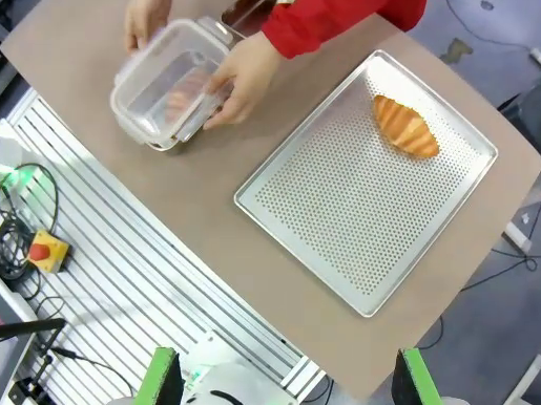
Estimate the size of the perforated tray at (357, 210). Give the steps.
Actual size ~ 30.7 cm
Opposite edges: (304, 120), (436, 237)
Size in pixels = sqrt((436 - 304)**2 + (237 - 120)**2) = 176 px
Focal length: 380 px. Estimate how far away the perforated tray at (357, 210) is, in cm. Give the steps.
Depth = focal length * actual size / size in pixels = 380 * 30.7 / 176 = 66.3 cm
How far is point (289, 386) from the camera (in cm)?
74.6
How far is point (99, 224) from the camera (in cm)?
78.0
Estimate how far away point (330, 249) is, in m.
0.631
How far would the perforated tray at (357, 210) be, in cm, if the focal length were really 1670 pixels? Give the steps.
Depth = focal length * actual size / size in pixels = 1670 * 30.7 / 176 = 291.3 cm
